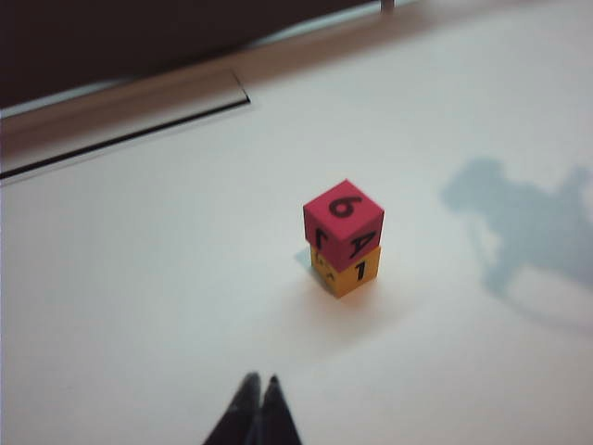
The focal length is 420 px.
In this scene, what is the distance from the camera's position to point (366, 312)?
41.2 cm

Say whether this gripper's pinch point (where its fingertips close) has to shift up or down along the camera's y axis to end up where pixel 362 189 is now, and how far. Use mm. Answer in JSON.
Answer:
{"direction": "up", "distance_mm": 80}

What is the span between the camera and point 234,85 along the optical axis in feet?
2.176

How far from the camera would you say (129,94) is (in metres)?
0.664

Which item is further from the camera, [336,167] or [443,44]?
[443,44]

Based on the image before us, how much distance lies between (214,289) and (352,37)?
52.3 centimetres

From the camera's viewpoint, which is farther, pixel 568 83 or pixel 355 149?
pixel 568 83

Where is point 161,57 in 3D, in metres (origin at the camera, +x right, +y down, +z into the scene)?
(-0.223, -0.259, 0.660)

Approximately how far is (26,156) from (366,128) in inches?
18.61

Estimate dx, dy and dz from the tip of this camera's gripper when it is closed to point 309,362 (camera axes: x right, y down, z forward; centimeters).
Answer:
(1.4, 8.9, 28.9)

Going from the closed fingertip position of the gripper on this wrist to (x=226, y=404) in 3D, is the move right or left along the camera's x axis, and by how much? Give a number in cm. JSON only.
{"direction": "left", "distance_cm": 5.8}

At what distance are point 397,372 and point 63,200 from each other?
1.455 feet

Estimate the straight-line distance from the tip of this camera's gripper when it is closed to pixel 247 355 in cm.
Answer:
31.1

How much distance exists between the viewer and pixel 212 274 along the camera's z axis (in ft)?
1.471

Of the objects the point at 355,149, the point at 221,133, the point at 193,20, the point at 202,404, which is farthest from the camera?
the point at 193,20

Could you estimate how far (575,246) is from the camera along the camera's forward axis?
44.6 centimetres

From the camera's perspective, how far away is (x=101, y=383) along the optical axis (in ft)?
1.255

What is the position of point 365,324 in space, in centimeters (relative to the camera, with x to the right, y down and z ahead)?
(5.9, 9.7, 40.4)

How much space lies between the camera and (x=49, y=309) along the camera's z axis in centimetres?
43.3

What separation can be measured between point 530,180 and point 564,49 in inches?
12.48

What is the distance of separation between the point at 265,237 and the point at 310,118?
218mm

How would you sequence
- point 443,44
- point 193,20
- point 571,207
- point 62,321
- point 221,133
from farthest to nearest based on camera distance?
point 443,44 → point 193,20 → point 221,133 → point 571,207 → point 62,321

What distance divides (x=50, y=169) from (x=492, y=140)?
58.7 centimetres

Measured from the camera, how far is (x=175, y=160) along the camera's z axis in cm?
56.2

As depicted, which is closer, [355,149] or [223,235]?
[223,235]

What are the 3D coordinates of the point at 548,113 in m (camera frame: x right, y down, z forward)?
(0.336, -0.151, 0.581)

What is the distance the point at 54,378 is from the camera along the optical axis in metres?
0.387
